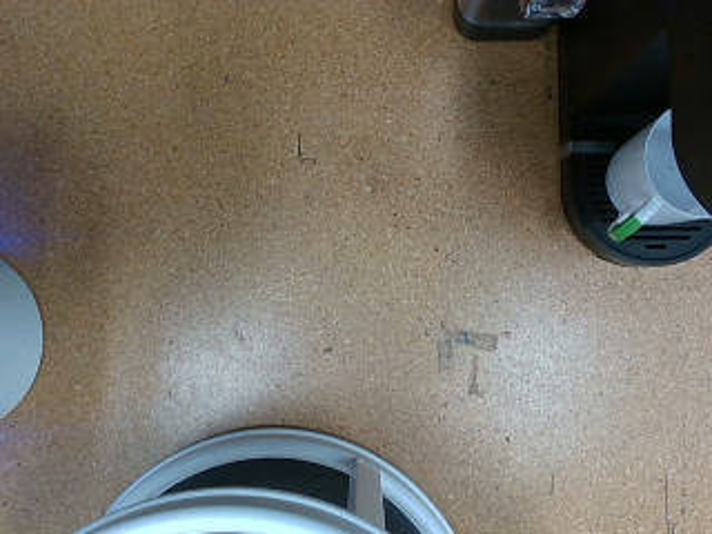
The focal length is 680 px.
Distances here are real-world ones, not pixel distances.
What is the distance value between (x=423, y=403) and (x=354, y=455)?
0.066 meters

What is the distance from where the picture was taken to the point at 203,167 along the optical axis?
524 millimetres

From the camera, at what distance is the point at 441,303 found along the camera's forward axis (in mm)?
518

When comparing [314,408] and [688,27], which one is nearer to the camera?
[688,27]

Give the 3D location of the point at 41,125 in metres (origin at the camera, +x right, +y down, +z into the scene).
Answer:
(-0.250, -0.108, 0.526)

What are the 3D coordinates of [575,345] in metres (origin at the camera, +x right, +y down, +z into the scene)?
(0.157, 0.060, 0.515)

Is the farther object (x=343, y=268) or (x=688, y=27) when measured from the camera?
(x=343, y=268)

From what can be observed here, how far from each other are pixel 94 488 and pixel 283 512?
0.822ft

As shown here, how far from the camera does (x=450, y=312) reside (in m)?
0.517

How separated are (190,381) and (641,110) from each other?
38.2 cm

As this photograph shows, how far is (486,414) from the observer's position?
0.514m

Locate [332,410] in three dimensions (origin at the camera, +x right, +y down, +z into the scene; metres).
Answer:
(-0.026, 0.109, 0.515)

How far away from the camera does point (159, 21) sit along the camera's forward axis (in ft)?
1.734

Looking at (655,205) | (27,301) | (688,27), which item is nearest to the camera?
(688,27)

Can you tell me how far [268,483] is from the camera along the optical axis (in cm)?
47.0

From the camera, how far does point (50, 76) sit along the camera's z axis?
20.78 inches

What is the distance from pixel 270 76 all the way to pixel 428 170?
0.141 metres

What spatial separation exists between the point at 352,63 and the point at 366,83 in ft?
0.061

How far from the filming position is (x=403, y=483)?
19.17 inches

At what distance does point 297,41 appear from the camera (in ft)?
1.728

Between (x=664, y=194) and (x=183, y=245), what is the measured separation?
34.3cm

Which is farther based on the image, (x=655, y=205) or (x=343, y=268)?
(x=343, y=268)

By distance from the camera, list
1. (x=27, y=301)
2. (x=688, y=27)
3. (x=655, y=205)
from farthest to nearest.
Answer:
(x=27, y=301)
(x=655, y=205)
(x=688, y=27)
